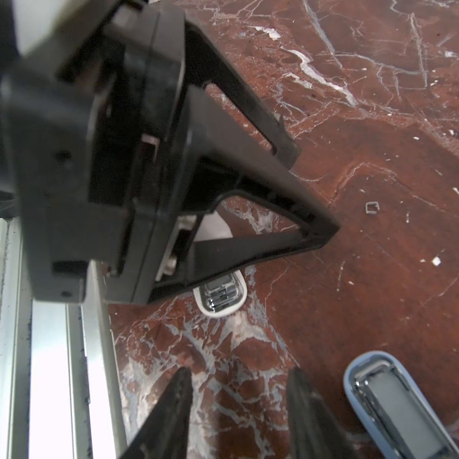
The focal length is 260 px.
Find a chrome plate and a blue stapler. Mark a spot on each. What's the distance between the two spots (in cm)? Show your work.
Chrome plate: pixel (219, 296), depth ≈ 14.7 cm
Blue stapler: pixel (390, 401), depth ≈ 10.3 cm
Offset across the image ≈ 7.7 cm
Depth offset = 14.7 - 10.3 = 4.4 cm
Total distance = √(offset across the image² + depth offset²) = √(7.7² + 4.4²) = 8.9 cm
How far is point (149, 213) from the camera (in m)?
0.062
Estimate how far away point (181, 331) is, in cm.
14.0
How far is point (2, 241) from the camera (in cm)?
18.6
